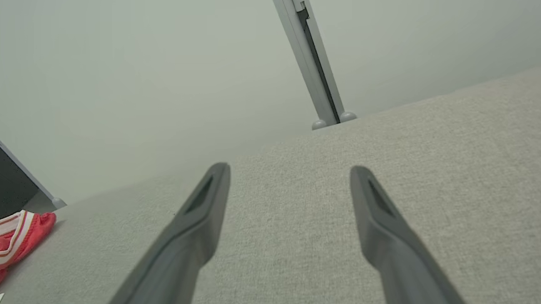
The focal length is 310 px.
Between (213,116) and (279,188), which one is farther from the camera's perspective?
(213,116)

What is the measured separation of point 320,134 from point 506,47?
0.452m

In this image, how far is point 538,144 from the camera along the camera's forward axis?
23.4cm

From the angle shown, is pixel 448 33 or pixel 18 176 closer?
pixel 448 33

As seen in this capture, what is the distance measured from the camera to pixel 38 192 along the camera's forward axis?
2.185m

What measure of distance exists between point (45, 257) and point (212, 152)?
18.15 inches

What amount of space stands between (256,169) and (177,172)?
0.178 metres

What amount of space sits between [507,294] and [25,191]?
2681 millimetres

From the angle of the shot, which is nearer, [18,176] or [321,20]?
[321,20]

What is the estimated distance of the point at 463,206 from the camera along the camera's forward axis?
0.215m

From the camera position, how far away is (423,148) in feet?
0.956

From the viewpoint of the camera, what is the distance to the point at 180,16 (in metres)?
0.672

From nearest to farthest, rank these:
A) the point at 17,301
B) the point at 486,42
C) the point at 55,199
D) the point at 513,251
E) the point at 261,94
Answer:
the point at 513,251 < the point at 17,301 < the point at 486,42 < the point at 261,94 < the point at 55,199

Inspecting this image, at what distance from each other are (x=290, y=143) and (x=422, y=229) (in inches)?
9.69

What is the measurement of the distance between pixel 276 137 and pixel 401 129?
460 mm

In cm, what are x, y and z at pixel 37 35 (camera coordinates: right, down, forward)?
(-56.5, -28.3, 76.8)

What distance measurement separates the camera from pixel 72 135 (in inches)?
36.58

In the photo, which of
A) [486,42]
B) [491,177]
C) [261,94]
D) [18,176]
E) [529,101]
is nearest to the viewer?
[491,177]

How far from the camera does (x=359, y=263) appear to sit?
0.212 meters

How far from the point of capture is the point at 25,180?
7.116 feet

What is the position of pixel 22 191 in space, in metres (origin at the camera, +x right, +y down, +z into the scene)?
(-1.666, 0.263, 2.124)

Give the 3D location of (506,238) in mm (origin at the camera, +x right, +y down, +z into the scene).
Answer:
(152, 56, 183)

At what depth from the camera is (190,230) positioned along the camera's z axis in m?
0.082
